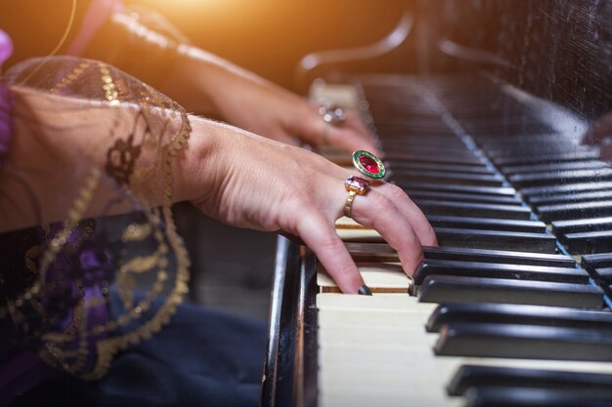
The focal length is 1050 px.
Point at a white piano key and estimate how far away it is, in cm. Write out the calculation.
Pixel: (372, 276)
Edges: (317, 275), (411, 280)
Apparent size = sqrt((411 - 317)^2 + (280 - 275)^2) = 94 px
Real size ≈ 4.8 cm
Depth = focal length * real size / apparent size = 1050 * 4.8 / 94 = 53.6 cm
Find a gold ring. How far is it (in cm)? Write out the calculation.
Pixel: (354, 191)
Edges: (344, 215), (360, 178)
Apparent size = sqrt((360 - 344)^2 + (215 - 178)^2) = 40 px
Real size ≈ 2.1 cm
Depth = focal length * real size / apparent size = 1050 * 2.1 / 40 = 55.1 cm
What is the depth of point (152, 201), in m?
0.507
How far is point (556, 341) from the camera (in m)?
0.468
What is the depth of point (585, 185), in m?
0.549
